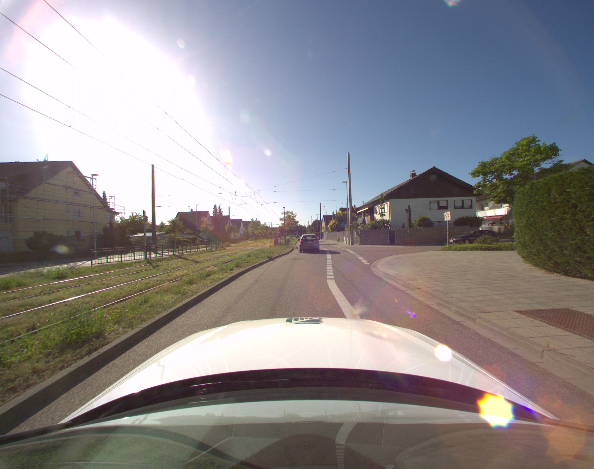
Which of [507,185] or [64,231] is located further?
[64,231]

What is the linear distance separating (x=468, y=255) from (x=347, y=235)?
67.4ft

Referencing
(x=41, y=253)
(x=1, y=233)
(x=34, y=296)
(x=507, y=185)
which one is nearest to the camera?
(x=34, y=296)

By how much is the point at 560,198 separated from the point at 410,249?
1245cm

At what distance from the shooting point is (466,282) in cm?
598

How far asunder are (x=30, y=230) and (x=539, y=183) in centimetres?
4020

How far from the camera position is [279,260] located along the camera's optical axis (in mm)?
13050

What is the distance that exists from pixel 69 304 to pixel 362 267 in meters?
9.37

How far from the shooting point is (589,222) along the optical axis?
5156 millimetres

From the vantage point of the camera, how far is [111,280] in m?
8.07

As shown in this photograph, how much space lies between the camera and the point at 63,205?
27.6 meters

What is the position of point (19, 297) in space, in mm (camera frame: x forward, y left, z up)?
(6001, 7606, -1705)

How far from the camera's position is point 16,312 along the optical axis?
473 cm

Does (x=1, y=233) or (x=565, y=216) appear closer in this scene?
(x=565, y=216)

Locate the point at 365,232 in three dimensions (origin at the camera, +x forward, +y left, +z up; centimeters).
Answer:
(2756, -796, 8)

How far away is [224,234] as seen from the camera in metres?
66.2

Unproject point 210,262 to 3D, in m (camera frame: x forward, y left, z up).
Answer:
(12.72, 5.16, -1.66)

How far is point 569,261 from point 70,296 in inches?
507

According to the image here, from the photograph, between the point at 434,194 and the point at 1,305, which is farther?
the point at 434,194

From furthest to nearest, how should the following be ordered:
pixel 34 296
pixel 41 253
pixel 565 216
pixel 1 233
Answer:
1. pixel 1 233
2. pixel 41 253
3. pixel 34 296
4. pixel 565 216

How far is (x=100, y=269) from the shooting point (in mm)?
10770

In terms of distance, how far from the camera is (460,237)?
21348 mm

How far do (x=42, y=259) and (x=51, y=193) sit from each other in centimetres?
1102
